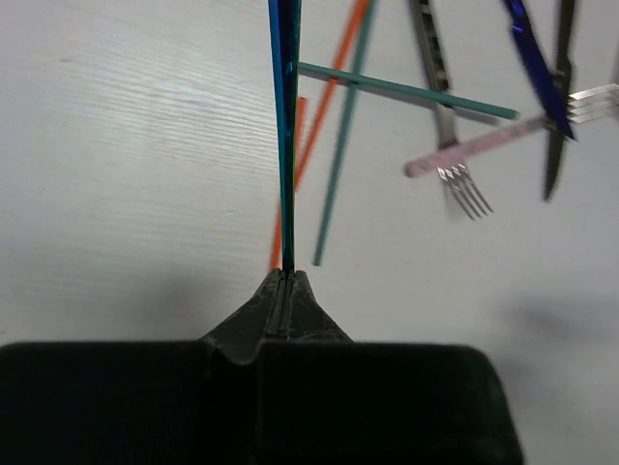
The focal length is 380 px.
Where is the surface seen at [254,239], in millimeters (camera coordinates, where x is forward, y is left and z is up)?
(254, 32, -2)

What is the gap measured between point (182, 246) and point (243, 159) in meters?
0.068

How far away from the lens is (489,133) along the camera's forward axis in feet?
1.012

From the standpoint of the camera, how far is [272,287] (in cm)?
12.0

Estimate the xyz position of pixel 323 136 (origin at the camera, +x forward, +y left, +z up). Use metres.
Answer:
(0.262, -0.015, 0.069)

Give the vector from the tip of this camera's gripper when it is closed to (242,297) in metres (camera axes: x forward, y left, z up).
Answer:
(0.106, 0.035, -0.025)

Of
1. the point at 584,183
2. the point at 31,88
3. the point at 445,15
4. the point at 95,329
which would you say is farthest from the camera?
the point at 584,183

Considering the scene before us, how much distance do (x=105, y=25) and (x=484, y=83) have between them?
0.274m

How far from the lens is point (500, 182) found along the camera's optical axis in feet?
1.052

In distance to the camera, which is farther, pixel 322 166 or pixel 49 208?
pixel 322 166

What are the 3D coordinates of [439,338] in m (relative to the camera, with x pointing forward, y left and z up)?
(0.317, -0.115, -0.086)

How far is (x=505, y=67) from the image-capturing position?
0.309 meters

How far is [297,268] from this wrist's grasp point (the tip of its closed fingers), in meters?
0.118

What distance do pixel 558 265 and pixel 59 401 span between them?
0.418 m

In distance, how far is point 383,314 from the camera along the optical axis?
0.970ft

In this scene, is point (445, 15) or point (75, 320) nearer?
point (75, 320)

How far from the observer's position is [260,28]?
0.240m

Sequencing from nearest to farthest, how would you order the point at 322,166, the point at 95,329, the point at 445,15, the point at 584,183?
the point at 95,329, the point at 322,166, the point at 445,15, the point at 584,183

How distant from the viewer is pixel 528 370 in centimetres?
35.8

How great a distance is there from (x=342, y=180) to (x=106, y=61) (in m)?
0.163

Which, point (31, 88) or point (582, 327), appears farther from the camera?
point (582, 327)

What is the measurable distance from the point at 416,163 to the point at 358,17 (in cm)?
10.9

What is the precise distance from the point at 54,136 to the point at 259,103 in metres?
0.120

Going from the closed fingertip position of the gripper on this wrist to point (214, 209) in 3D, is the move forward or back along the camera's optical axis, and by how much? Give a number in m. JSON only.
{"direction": "forward", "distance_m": 0.094}

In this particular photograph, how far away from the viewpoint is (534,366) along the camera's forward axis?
1.183ft

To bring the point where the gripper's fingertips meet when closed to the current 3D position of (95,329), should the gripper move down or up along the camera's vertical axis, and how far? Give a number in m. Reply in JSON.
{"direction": "down", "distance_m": 0.040}

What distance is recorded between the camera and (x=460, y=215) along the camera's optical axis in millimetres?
310
